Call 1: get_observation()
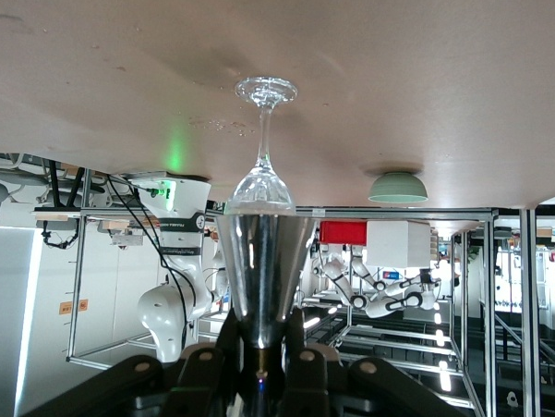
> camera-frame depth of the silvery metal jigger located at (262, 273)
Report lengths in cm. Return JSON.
{"result_cm": 13}
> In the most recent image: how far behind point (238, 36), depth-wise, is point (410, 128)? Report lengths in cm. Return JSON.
{"result_cm": 20}
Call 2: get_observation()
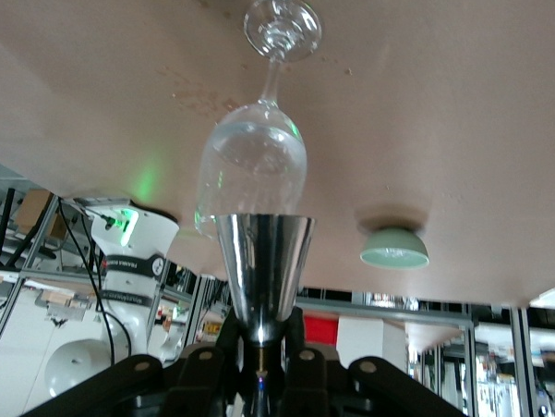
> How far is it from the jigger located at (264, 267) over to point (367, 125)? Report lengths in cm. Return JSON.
{"result_cm": 34}
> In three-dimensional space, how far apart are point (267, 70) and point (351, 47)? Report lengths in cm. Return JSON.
{"result_cm": 9}
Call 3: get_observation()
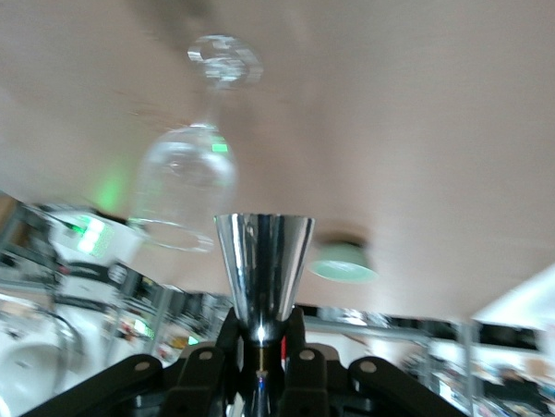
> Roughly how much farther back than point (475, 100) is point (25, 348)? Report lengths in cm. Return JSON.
{"result_cm": 33}
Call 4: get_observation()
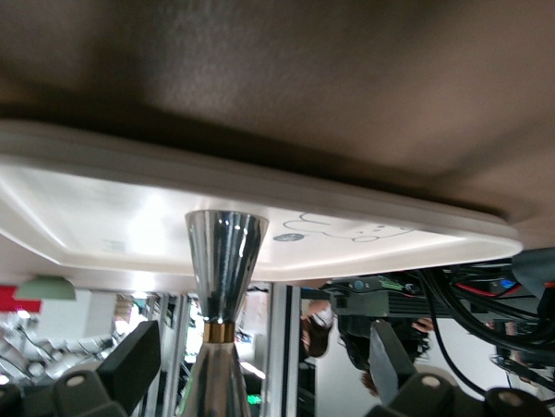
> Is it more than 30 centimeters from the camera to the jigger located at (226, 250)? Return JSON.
{"result": false}
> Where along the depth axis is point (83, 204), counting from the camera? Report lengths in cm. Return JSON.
{"result_cm": 16}
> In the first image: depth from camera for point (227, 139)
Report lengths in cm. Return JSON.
{"result_cm": 60}
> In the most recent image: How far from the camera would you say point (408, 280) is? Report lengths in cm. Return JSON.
{"result_cm": 38}
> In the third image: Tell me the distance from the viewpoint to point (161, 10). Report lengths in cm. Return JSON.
{"result_cm": 33}
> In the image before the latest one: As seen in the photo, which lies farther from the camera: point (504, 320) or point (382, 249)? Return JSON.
{"result": "point (504, 320)"}
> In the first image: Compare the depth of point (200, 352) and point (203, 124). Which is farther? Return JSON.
{"result": "point (203, 124)"}
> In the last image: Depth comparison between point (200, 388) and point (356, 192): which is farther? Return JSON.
{"result": "point (200, 388)"}
